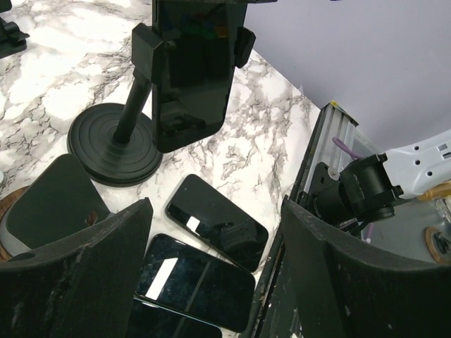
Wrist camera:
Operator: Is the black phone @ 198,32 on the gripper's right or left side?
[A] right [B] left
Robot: B
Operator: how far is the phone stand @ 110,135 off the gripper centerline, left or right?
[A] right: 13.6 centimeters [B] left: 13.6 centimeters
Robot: B
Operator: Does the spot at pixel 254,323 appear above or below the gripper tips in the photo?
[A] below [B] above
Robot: A
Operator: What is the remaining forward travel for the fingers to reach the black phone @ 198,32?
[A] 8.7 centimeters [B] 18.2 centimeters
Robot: A
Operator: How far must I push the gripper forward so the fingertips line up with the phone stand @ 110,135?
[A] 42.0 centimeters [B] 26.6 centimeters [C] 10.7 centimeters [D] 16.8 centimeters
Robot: D
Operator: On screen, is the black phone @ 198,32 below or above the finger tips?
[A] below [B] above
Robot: B
